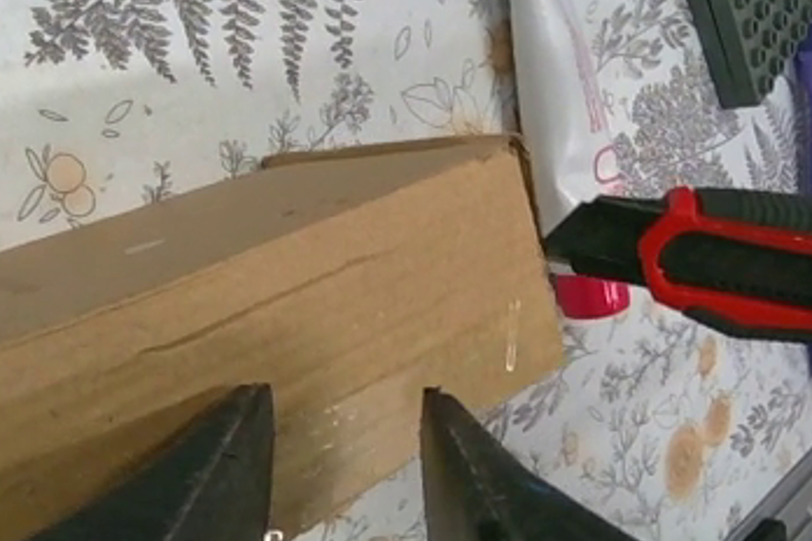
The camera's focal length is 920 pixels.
[request] If you scatter-plot the objects' pixel coordinates on matplotlib's default y-up axes without inverting them, which of the knife @ (745, 257) or the long brown block @ (92, 350) is plotted higher?
[reply] the long brown block
[request] If x runs from the photo's left edge rightward, is the long brown block @ (92, 350)'s x minus the knife @ (745, 257)'s x positive?
[reply] no
[request] On a mirror-reversed display of this view, which side of the long brown block @ (92, 350) would the knife @ (745, 257) show up on, right or left?
[reply] left
